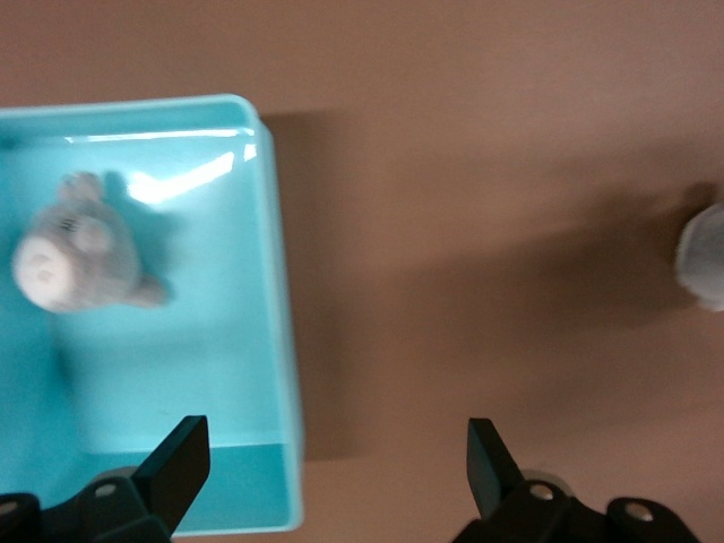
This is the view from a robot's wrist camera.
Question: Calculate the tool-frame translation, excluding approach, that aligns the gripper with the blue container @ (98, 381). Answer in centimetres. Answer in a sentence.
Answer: To center the blue container @ (98, 381) on the tool axis, the gripper moves 24.5 centimetres to the left and 6.0 centimetres down.

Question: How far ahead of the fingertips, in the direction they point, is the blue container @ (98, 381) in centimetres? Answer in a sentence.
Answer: Projected onto the approach axis, the distance from the fingertips to the blue container comes to 24.6 centimetres.

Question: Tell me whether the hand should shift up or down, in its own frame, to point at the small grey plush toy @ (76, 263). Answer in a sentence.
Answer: In the gripper frame, pointing straight at the small grey plush toy @ (76, 263) requires the gripper to move up.

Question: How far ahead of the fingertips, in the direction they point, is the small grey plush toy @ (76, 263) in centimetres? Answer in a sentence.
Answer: Projected onto the approach axis, the distance from the fingertips to the small grey plush toy @ (76, 263) comes to 15.1 centimetres.

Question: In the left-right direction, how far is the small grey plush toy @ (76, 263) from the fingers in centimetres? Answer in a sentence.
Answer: I need to move sideways to line up with the small grey plush toy @ (76, 263), and the move is 19.6 centimetres to the left.

